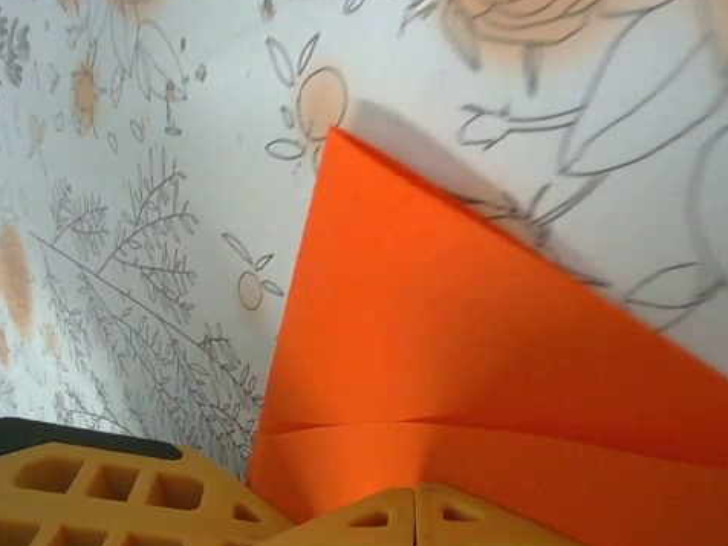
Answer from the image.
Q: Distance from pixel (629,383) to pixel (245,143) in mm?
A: Measured point to point, pixel (245,143) and pixel (629,383) are 83 mm apart.
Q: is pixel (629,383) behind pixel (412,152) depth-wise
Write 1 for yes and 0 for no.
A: 0
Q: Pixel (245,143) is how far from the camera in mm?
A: The z-distance from the camera to pixel (245,143) is 118 mm.
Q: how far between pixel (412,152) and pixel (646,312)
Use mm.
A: Taking depth into account, pixel (412,152) and pixel (646,312) are 39 mm apart.
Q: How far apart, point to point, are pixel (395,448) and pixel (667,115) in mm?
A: The Euclidean distance from pixel (395,448) to pixel (667,115) measures 61 mm.
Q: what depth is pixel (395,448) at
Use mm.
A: Pixel (395,448) has a depth from the camera of 93 mm.
